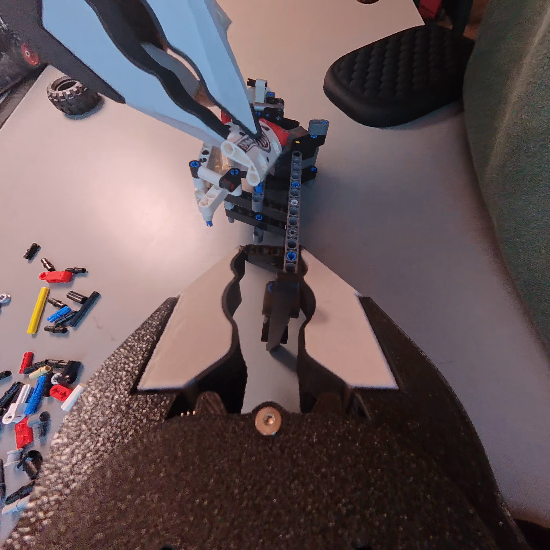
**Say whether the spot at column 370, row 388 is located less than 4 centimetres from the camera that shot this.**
no

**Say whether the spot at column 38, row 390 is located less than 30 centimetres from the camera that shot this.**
yes

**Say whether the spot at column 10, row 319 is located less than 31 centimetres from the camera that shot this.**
yes

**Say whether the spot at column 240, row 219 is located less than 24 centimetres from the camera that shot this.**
yes

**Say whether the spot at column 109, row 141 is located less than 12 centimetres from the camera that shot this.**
no

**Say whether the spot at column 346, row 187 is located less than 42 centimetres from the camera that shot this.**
yes

